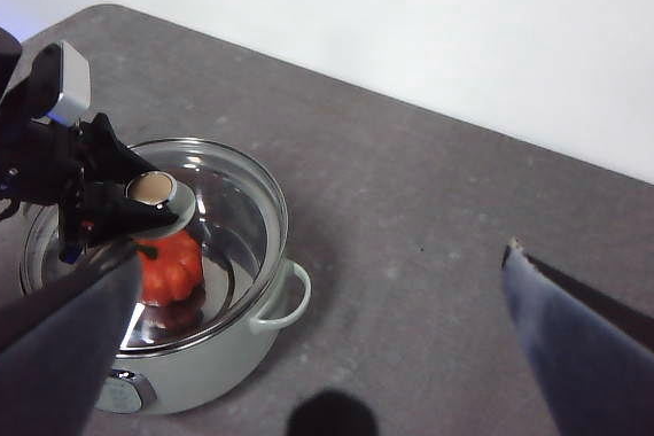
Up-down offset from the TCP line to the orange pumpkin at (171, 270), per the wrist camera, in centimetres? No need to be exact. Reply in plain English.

Target offset 20 cm down.

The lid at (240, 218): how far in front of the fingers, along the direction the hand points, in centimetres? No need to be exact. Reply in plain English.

About 39 cm, forward only.

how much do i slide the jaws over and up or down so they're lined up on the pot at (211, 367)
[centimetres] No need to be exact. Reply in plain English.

Just 10 cm to the left and 26 cm down.

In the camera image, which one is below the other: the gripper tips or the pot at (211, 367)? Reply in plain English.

In the camera image, the pot at (211, 367) is below the gripper tips.

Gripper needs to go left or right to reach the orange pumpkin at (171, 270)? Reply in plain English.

It's left for the orange pumpkin at (171, 270).

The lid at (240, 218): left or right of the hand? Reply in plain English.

The answer is left.

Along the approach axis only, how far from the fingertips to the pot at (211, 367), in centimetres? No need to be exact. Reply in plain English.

24 cm forward.

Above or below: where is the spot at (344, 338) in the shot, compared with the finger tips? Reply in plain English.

In the shot, the spot at (344, 338) is below the finger tips.

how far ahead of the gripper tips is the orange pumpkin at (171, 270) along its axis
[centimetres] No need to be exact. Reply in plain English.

Around 30 cm forward.

